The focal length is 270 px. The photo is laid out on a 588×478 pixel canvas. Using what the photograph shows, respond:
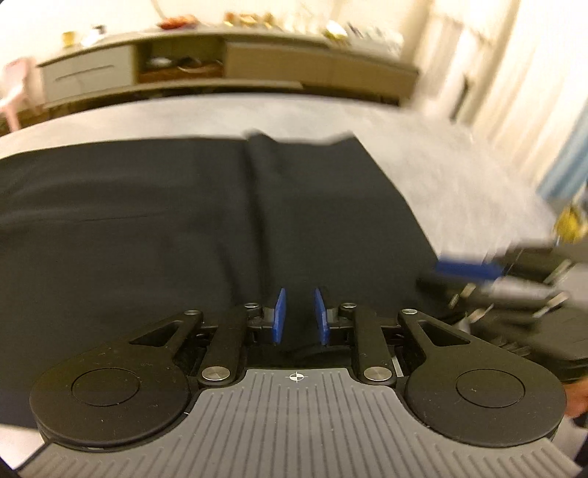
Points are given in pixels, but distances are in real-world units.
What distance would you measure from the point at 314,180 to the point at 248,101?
9.35 inches

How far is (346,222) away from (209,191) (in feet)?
0.427

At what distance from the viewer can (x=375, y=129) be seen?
1.392 ft

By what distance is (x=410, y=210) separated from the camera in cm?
26.8

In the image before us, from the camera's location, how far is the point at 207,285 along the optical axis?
0.584 ft

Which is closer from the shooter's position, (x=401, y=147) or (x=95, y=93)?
(x=401, y=147)

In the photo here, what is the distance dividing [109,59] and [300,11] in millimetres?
1082

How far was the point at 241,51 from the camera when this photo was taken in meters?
1.132

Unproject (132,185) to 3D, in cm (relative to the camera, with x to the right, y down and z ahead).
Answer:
(-16.9, -4.4, 23.5)

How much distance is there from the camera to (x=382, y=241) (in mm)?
234

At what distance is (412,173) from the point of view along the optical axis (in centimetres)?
35.3

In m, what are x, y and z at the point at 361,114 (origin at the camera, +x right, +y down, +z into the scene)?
(0.109, -0.207, 0.460)

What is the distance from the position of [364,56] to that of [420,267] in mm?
1505

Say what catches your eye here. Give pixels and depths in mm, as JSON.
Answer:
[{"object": "grey tabletop", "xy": [459, 176], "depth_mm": 385}, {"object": "black garment", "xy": [183, 228], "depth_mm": 210}]

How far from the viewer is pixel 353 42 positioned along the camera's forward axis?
1.419m

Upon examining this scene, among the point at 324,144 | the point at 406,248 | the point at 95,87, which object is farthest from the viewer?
the point at 95,87

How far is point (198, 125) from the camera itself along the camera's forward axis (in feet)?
1.105

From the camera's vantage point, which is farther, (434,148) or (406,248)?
(434,148)
